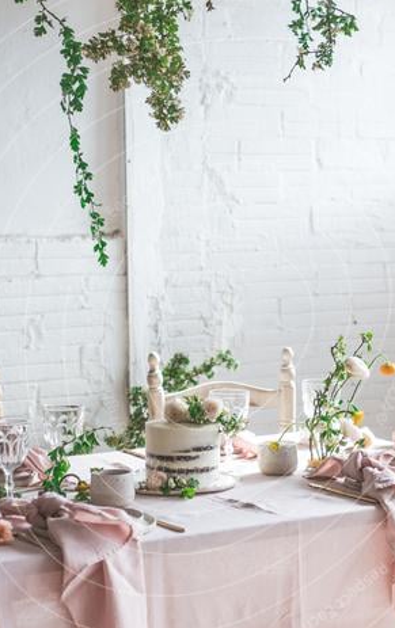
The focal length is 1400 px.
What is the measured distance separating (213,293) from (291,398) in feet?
3.93

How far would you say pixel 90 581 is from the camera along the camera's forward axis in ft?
8.21

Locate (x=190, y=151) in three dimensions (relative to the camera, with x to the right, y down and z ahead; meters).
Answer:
(-0.02, -0.54, 4.68)

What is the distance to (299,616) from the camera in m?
2.77

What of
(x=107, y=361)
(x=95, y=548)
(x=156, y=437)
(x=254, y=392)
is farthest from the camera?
(x=107, y=361)

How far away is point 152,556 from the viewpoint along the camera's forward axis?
2.60 meters

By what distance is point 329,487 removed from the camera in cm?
302

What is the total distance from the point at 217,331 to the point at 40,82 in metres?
1.03

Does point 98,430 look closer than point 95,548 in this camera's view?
No

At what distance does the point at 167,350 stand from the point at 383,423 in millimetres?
921

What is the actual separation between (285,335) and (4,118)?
1.25m

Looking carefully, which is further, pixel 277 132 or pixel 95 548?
pixel 277 132

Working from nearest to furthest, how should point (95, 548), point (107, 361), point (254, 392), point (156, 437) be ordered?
point (95, 548) < point (156, 437) < point (254, 392) < point (107, 361)

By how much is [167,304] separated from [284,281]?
1.53ft

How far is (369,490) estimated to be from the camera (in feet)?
9.53

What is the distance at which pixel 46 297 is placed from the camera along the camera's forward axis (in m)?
4.43

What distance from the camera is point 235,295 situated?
480 centimetres

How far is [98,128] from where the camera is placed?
14.8 ft

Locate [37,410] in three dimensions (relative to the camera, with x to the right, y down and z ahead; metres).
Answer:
(-0.51, 0.31, 4.44)

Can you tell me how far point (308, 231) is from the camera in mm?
4926

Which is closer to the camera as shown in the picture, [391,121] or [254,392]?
[254,392]

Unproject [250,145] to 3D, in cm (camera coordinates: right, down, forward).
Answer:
(18, -57, 479)

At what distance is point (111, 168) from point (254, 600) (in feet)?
7.02
